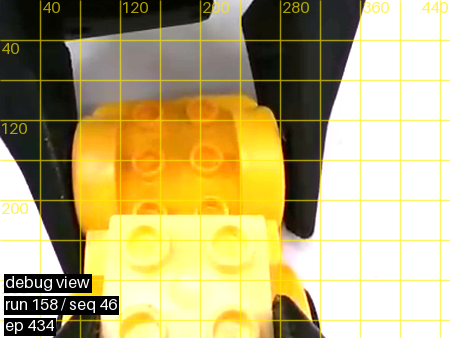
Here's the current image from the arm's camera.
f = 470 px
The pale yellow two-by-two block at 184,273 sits 12 mm from the gripper's fingertips.
